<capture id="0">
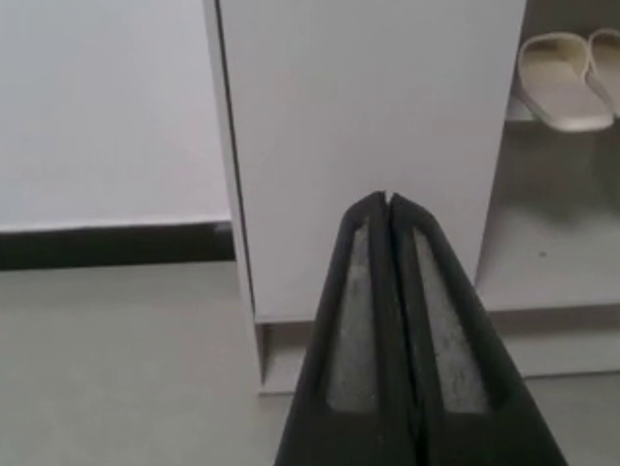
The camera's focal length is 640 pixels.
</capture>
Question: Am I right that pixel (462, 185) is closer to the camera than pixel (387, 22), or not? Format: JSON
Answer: {"value": false}

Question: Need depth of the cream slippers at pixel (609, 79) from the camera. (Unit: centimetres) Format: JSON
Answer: {"value_cm": 60.9}

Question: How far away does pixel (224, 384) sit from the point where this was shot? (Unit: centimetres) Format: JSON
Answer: {"value_cm": 76.4}

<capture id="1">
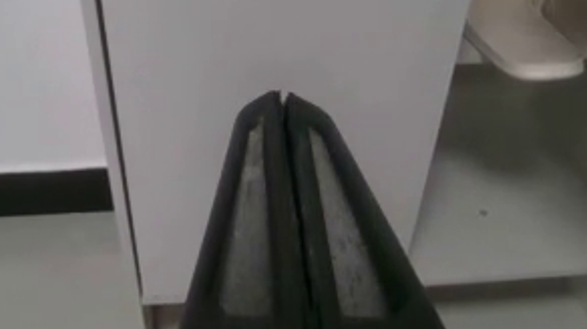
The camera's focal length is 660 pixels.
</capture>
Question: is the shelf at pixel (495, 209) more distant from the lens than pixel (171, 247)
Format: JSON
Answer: {"value": true}

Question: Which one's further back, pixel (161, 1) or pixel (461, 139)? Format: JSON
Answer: {"value": "pixel (461, 139)"}

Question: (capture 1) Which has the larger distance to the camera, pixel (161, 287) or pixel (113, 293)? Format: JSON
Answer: {"value": "pixel (113, 293)"}

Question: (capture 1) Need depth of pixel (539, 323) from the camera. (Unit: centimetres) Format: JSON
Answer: {"value_cm": 70.7}

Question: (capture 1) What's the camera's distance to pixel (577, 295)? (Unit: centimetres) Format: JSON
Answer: {"value_cm": 72.1}

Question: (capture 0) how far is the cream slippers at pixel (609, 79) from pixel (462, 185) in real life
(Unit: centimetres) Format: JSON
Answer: {"value_cm": 19.0}

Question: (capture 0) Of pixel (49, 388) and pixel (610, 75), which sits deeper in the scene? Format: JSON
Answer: {"value": "pixel (49, 388)"}

